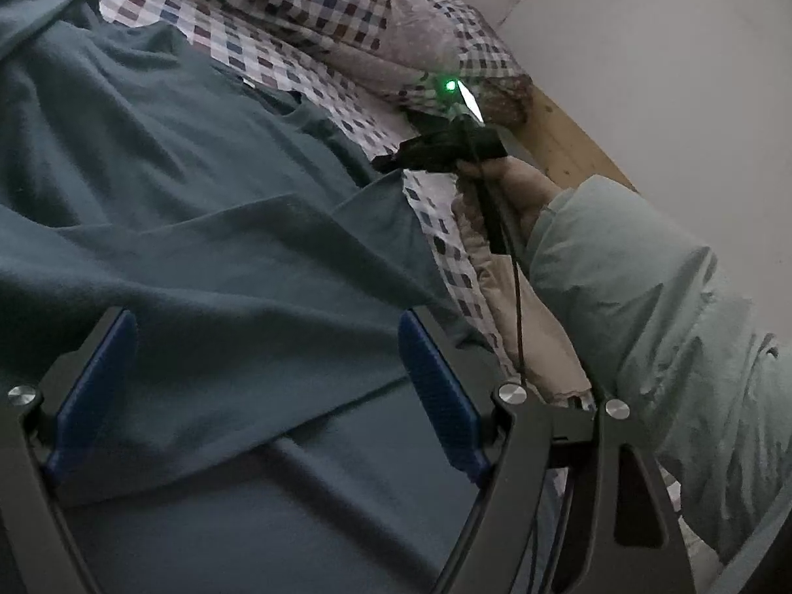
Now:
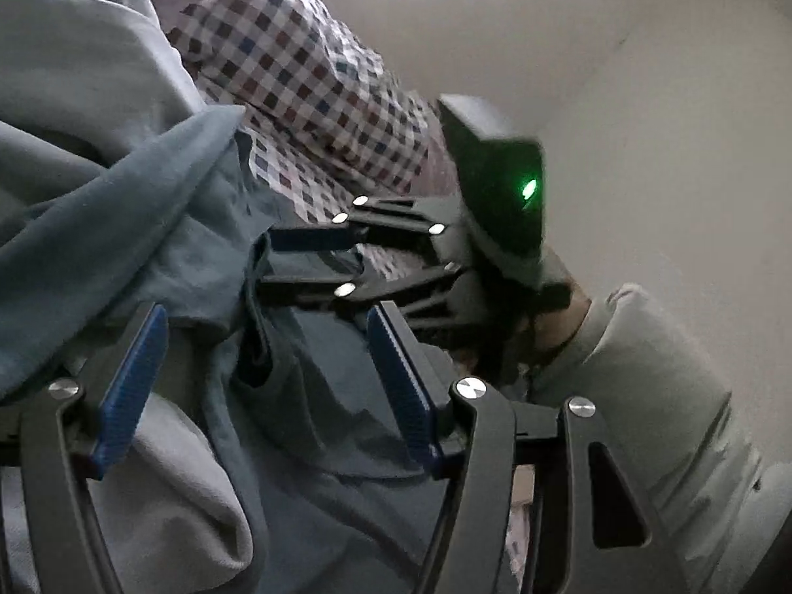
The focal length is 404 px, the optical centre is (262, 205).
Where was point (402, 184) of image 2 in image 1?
[368, 40]
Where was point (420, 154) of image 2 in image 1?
[381, 5]
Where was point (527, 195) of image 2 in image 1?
moved
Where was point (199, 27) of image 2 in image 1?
out of view
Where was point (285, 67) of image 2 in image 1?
out of view
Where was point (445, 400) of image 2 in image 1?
on the gripper
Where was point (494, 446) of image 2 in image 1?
on the gripper
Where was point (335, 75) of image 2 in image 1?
out of view
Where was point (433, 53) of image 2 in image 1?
out of view
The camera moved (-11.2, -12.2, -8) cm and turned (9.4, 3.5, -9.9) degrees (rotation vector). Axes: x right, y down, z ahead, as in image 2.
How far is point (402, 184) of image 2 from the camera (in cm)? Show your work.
Same point in image 1: (368, 40)
Lens distortion: too large to triangulate
Depth by eye ~ 89.6 cm
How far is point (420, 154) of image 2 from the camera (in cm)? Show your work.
Same point in image 1: (381, 5)
Lens distortion: too large to triangulate
Depth by eye ~ 88.7 cm
